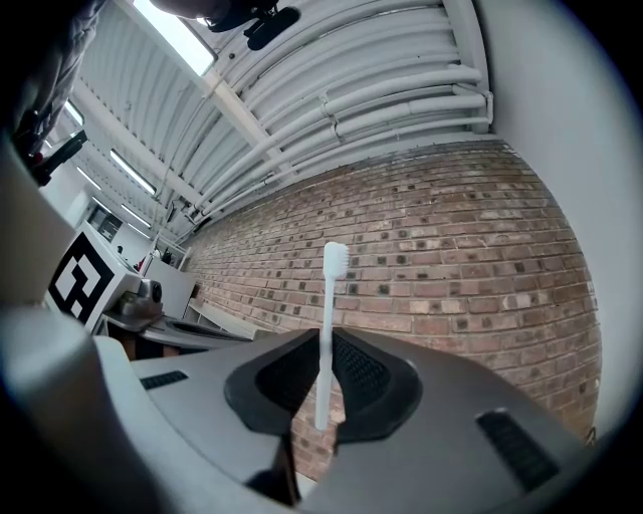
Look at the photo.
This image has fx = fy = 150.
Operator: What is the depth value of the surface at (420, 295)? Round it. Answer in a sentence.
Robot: From the look of it, the surface at (420, 295) is 0.45 m from the camera.
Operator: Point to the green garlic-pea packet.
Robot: I don't see the green garlic-pea packet anywhere in the frame.
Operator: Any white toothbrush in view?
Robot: yes
